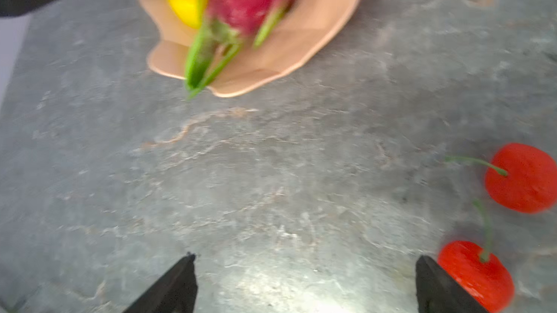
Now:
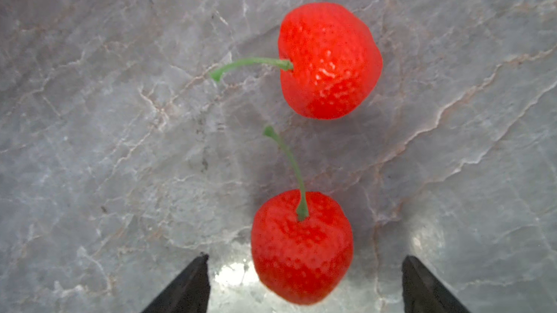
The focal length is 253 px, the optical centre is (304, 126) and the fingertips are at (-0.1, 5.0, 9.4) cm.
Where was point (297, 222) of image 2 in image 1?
[480, 261]
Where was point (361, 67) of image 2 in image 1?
[555, 193]
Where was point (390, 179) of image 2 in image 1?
[541, 268]
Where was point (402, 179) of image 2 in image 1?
[551, 272]
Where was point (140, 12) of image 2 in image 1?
[393, 100]
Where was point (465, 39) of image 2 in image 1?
out of view
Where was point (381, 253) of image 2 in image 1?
out of view
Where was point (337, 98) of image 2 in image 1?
[533, 203]
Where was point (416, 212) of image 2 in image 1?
[556, 301]
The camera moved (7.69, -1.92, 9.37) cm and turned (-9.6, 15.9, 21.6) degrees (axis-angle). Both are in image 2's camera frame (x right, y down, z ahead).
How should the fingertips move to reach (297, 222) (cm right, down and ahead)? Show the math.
Same point in image 1: (480, 261)
Lens distortion: small
With the camera's turn undone = (480, 261) rotated by (9.6, -15.9, -21.6) degrees = (408, 149)
Disparity in x = 408 - 297 = 111 px
Pixels from centre = 408 - 304 = 104 px
Depth = (focal length * move right - pixels from centre * move ahead) / disparity = (253 * 7.69 - 104 * 9.37) / 111 = (1945.57 - 974.48) / 111 = 971.09 / 111 = 8.7 cm
Right of the camera ~ -0.2 cm
Down from the camera ~ 3.1 cm
Offset = (right, down, depth) - fingertips = (-0.2, 3.1, 8.7) - (-0.1, 5.0, 9.4) = (-0.1, -1.9, -0.7) cm
Is that point where the fingertips would close? no
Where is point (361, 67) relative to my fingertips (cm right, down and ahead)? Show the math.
Same point in image 1: (555, 193)
Lens distortion: small
With the camera's turn undone = (555, 193) rotated by (9.6, -15.9, -21.6) degrees = (443, 75)
Disparity in x = 443 - 361 = 82 px
Pixels from centre = 443 - 304 = 139 px
Depth = (focal length * move right - pixels from centre * move ahead) / disparity = (253 * 7.69 - 139 * 9.37) / 82 = (1945.57 - 1302.43) / 82 = 643.14 / 82 = 7.8 cm
Right of the camera = (x - centre x) * depth / focal length = (361 - 304) * 7.8 / 253 = 1.8 cm
Down from the camera = (y - centre y) * depth / focal length = (67 - 126) * 7.8 / 253 = -1.8 cm
Offset = (right, down, depth) - fingertips = (1.8, -1.8, 7.8) - (-0.1, 5.0, 9.4) = (1.9, -6.8, -1.6) cm
Is that point where the fingertips would close? no
